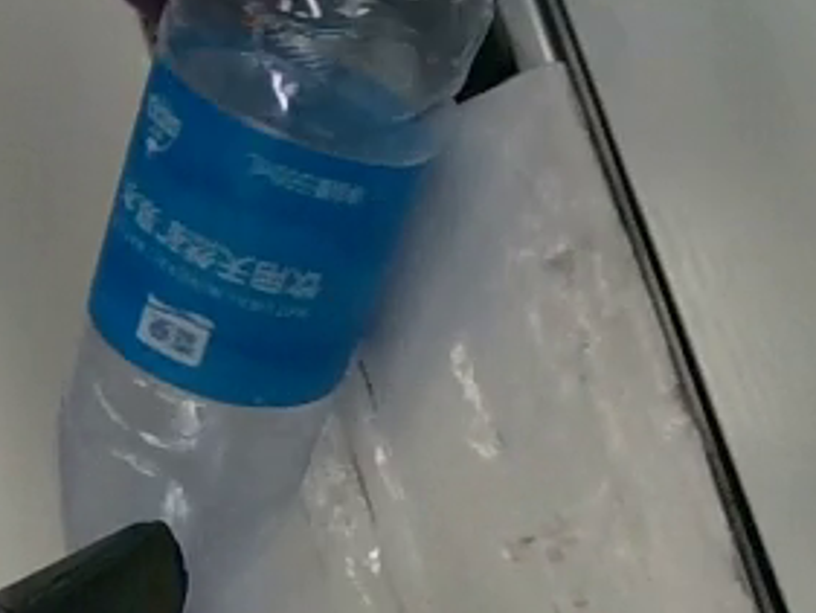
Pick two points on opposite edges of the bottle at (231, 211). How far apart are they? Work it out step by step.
Actual span ≈ 6.2 cm
Opposite edges: (122, 178), (388, 259)
Span in the image = √((388 − 122)² + (259 − 178)²) = 278 px
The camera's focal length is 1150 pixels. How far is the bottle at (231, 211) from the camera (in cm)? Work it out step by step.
Depth = focal length × actual span ÷ span in the image = 1150 × 6.2 ÷ 278 = 25.6 cm
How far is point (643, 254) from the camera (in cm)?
27.9
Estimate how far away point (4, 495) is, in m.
0.359
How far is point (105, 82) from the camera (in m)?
0.342
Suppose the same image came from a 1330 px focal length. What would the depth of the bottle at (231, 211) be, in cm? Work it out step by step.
Depth = focal length × actual span ÷ span in the image = 1330 × 6.2 ÷ 278 = 29.7 cm
